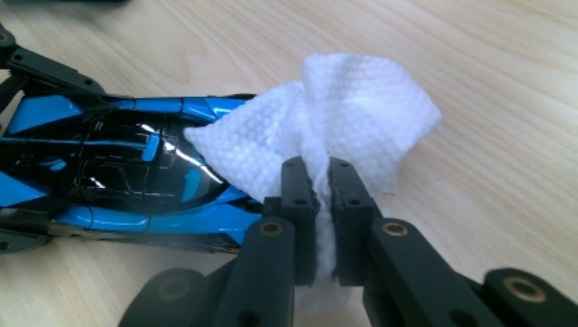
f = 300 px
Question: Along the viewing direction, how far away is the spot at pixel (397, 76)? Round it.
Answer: 10 cm.

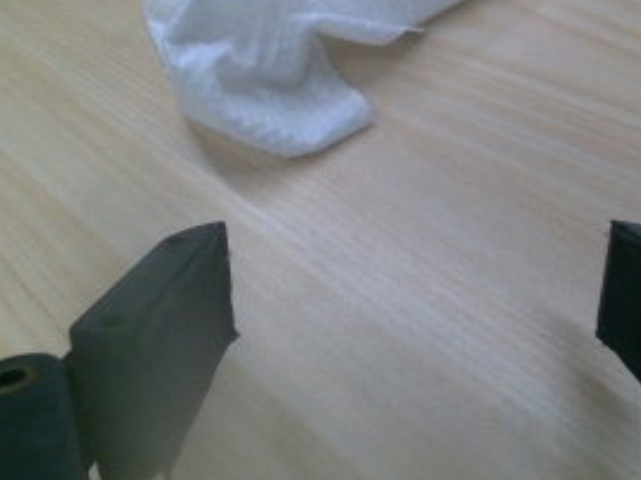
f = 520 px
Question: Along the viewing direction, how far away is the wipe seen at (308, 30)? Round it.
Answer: 15 cm.

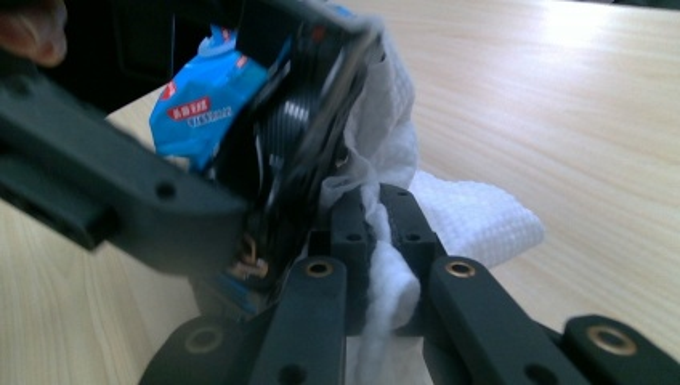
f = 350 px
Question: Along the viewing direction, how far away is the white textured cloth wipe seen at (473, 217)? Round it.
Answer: 10 cm.

